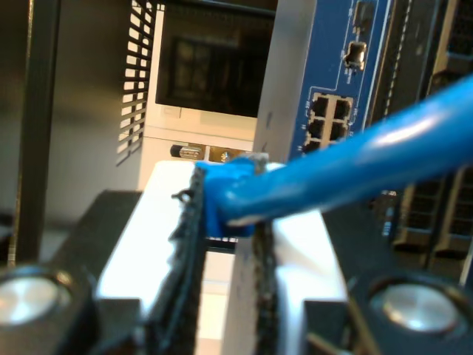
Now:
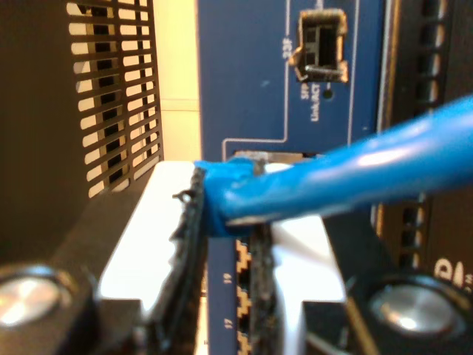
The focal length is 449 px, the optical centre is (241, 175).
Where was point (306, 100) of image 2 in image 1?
[346, 74]
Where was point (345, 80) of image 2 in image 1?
[362, 68]
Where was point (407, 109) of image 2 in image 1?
[385, 80]
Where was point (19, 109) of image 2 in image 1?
[105, 81]
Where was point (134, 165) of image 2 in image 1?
[131, 146]
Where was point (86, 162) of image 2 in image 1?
[118, 131]
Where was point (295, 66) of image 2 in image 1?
[345, 60]
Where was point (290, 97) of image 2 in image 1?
[340, 72]
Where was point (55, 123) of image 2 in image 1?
[113, 97]
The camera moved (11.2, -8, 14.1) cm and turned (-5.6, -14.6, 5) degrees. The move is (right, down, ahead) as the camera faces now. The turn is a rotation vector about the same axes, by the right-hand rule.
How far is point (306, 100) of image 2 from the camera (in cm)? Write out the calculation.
Match in image 1: (346, 74)
Lens distortion: small
Without the rotation = (346, 74) rotated by (5.6, 14.6, -5) degrees = (470, -2)
Disparity in x = 470 − 306 = 164 px
Pixels from centre = 470 − 241 = 229 px
Depth = (focal length × move right − pixels from centre × move ahead) ÷ disparity = (449 × 11.2 − 229 × 14.1) ÷ 164 = (5028.8 − 3228.9) ÷ 164 = 1799.9 ÷ 164 = 11.0 cm
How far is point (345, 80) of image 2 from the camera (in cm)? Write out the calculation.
Match in image 1: (362, 68)
Lens distortion: small
Without the rotation = (362, 68) rotated by (5.6, 14.6, -5) degrees = (489, -12)
Disparity in x = 489 − 345 = 144 px
Pixels from centre = 489 − 241 = 248 px
Depth = (focal length × move right − pixels from centre × move ahead) ÷ disparity = (449 × 11.2 − 248 × 14.1) ÷ 144 = (5028.8 − 3496.8) ÷ 144 = 1532 ÷ 144 = 10.6 cm
